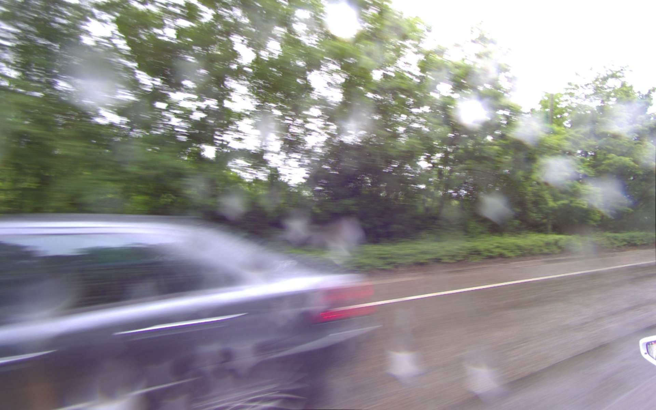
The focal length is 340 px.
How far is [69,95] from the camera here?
15.8 feet

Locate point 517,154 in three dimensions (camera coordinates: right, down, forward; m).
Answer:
(5.32, -1.45, 9.60)

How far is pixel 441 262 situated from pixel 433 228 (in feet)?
7.09

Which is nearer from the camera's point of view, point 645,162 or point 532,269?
point 532,269

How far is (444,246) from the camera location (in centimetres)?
868

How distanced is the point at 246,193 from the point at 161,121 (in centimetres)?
359

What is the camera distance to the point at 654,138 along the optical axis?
55.3ft

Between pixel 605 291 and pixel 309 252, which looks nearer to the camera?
pixel 309 252

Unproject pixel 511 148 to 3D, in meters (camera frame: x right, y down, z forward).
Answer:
(5.38, -1.68, 10.01)

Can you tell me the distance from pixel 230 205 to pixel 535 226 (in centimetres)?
1139

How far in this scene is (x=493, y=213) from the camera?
11802 mm

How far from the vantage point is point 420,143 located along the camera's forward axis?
8059 mm

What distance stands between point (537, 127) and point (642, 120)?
11949 mm

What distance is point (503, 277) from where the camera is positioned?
293 inches

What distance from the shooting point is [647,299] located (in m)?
5.93

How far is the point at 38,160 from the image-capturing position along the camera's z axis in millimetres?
5513

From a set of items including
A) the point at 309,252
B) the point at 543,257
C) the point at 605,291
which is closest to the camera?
the point at 309,252

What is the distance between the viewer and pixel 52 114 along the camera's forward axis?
5.09m

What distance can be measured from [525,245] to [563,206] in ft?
15.0

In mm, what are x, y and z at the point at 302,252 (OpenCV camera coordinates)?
(-200, 311, 2416)

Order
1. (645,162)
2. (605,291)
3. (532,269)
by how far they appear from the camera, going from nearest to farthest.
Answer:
1. (605,291)
2. (532,269)
3. (645,162)

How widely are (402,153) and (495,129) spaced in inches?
150

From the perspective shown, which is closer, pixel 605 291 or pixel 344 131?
pixel 605 291
